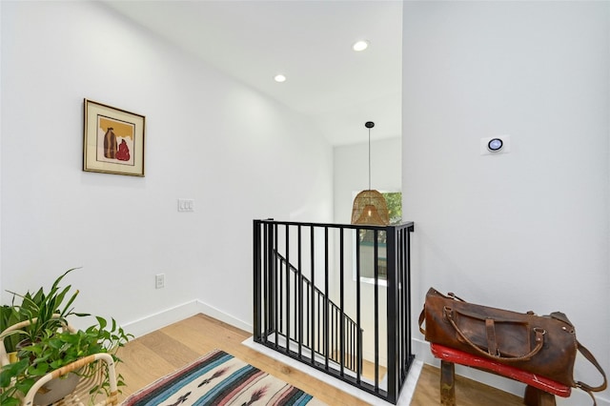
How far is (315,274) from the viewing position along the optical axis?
464cm

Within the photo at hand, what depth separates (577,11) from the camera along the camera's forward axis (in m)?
1.31

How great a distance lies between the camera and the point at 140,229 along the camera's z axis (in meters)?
2.13

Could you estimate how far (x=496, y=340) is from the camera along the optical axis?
1.16 meters

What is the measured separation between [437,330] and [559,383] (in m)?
0.46

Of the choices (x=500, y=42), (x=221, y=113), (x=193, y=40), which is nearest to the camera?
(x=500, y=42)

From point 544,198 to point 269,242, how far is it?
1.69 metres

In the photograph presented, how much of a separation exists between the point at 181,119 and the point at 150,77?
396mm

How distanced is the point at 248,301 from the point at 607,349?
9.57ft

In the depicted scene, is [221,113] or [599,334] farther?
[221,113]

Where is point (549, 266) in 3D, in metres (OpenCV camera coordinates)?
(1.31, 0.34, 1.38)

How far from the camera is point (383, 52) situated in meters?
2.50

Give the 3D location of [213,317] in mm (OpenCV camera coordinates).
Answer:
(-888, 1109, 2480)

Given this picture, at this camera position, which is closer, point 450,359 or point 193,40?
point 450,359

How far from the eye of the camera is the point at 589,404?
128 centimetres

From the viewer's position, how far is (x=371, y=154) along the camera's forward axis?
4.88 m

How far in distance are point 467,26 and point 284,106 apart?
2.52m

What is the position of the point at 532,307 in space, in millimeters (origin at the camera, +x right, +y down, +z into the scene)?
(1261, 579, 1425)

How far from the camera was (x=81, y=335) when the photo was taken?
104 centimetres

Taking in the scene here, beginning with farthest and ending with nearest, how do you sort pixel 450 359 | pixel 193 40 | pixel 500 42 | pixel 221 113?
pixel 221 113 > pixel 193 40 > pixel 500 42 > pixel 450 359

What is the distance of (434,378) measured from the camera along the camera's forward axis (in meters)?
1.56

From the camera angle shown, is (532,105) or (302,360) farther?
(302,360)

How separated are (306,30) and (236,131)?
4.22 feet
